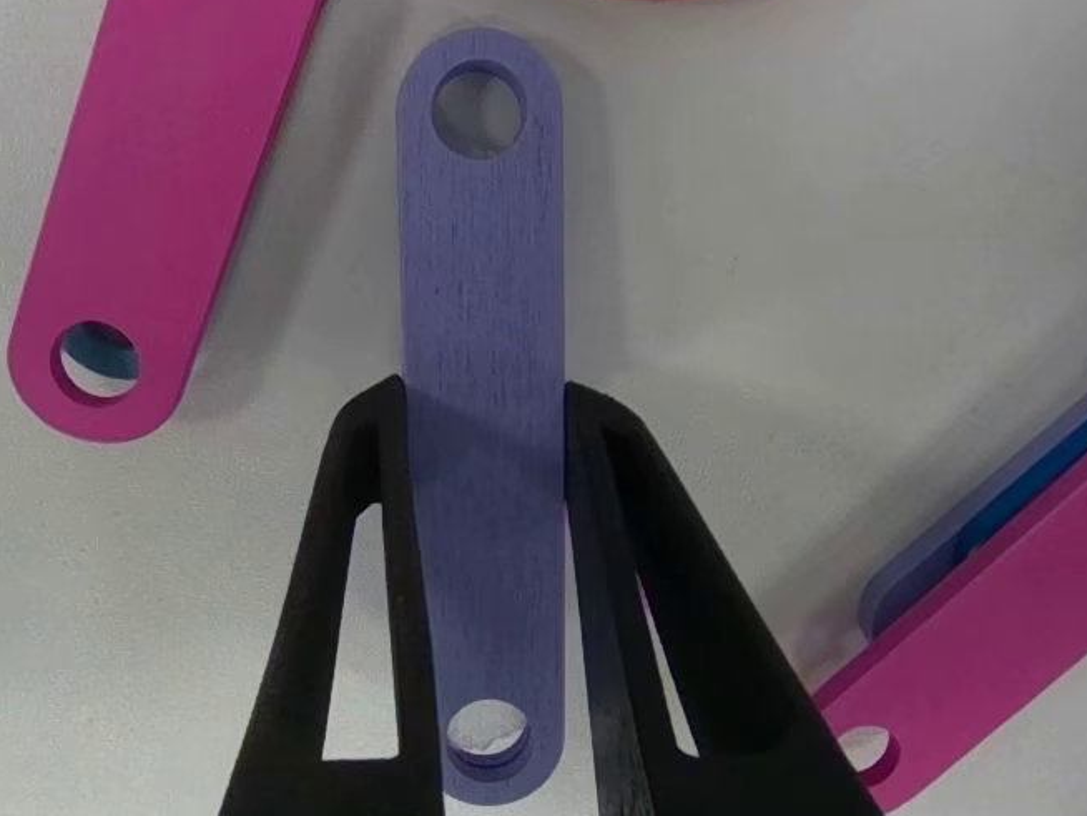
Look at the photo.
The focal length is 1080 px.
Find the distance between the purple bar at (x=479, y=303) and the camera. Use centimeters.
11.4 cm
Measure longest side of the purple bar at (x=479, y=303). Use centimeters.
8.8 cm
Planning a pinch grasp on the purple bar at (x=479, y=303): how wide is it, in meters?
0.017 m
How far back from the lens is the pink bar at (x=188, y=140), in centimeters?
11.1 cm
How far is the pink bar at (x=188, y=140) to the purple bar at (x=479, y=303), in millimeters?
35 mm
